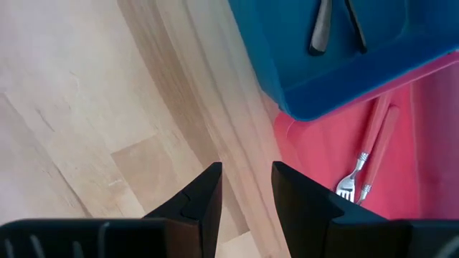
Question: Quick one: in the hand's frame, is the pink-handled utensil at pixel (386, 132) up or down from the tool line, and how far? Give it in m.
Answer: down 0.040 m

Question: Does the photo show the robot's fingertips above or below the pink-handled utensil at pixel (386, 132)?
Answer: below

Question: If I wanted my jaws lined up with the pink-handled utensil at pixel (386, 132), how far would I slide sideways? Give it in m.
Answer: right 0.171 m

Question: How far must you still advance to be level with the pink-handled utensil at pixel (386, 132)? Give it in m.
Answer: about 0.154 m

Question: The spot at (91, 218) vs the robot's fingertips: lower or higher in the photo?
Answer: lower

